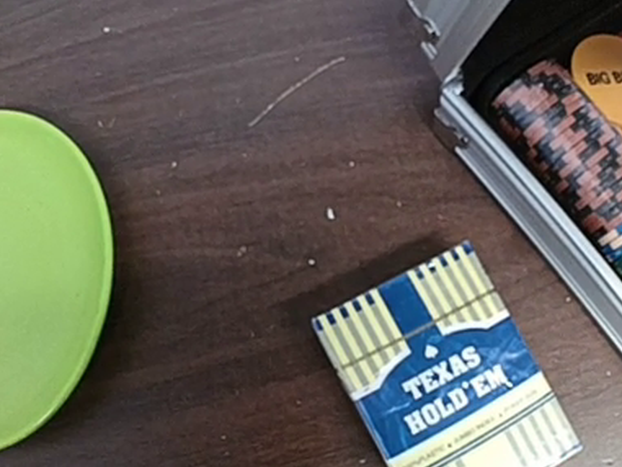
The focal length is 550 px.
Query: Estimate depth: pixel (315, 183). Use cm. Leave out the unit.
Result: 22.9
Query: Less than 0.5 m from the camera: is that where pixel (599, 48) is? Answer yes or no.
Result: yes
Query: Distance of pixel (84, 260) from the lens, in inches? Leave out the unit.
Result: 8.4
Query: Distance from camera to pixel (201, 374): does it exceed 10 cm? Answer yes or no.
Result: yes
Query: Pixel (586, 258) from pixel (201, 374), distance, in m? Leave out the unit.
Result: 0.152
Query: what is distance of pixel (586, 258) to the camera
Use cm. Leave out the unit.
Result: 18.3
